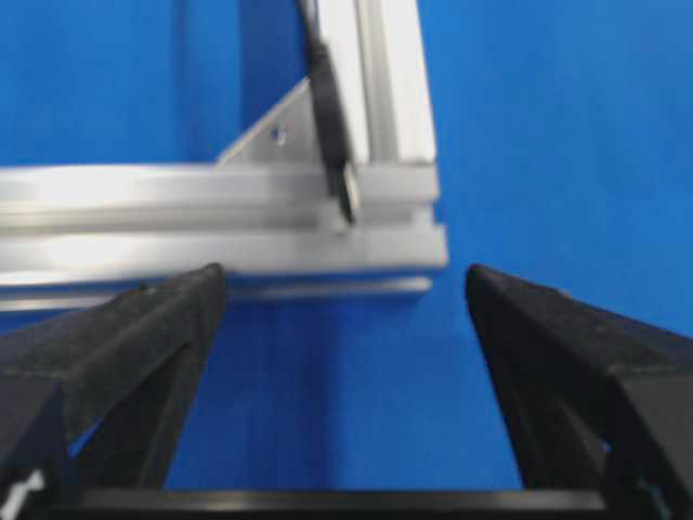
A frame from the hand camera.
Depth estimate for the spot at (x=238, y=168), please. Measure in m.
About 0.183 metres.

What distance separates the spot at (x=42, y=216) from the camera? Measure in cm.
About 17.5 centimetres.

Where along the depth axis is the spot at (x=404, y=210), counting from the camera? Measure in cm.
About 19.0 centimetres.

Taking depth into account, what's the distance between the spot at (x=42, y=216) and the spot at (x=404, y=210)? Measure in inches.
About 3.7 inches.

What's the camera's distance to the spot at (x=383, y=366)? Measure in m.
About 0.201 metres.

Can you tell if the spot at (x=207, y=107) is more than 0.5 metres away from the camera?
No.

